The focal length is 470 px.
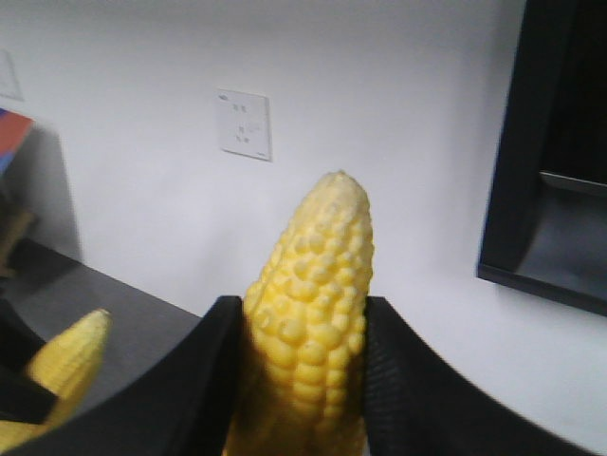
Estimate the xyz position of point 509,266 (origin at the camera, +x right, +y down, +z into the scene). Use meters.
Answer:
(0.202, 0.050, 0.466)

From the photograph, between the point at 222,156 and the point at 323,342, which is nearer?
the point at 323,342

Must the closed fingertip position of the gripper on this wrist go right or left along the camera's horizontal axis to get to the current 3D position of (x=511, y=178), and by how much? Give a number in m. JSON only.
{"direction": "right", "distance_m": 0.186}

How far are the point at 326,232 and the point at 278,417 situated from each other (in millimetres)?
40

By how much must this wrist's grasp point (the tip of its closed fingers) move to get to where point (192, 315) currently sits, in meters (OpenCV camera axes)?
(-0.219, 0.166, 0.799)

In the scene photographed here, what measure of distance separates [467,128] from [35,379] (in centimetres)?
45.2

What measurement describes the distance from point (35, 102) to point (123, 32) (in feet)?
1.03

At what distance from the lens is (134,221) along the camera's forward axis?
0.90 m

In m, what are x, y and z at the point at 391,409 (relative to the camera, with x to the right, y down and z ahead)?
(0.013, 0.029, 0.070)

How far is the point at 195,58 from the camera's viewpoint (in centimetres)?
65.4

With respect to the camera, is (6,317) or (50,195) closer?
(6,317)

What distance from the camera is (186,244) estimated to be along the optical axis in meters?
0.84

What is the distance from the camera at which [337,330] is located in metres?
0.10

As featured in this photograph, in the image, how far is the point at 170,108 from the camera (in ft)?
2.36

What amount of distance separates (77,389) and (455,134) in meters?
0.43

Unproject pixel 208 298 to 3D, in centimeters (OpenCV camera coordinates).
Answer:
(-17.9, 15.5, 87.7)

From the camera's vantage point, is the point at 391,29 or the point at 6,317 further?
the point at 391,29

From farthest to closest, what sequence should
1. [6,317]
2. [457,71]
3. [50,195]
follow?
[50,195] → [457,71] → [6,317]

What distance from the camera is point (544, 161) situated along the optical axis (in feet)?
1.35

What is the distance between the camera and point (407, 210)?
22.91 inches

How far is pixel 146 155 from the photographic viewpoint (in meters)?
0.80

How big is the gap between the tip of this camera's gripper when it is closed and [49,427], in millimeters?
287

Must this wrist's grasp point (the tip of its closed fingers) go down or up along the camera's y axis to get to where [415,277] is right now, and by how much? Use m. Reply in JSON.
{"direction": "down", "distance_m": 0.051}

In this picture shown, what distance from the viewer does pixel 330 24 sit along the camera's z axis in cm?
53.4

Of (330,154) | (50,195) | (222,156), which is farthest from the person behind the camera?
(50,195)

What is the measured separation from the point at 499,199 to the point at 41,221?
1.02m

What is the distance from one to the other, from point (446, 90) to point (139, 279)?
0.73 metres
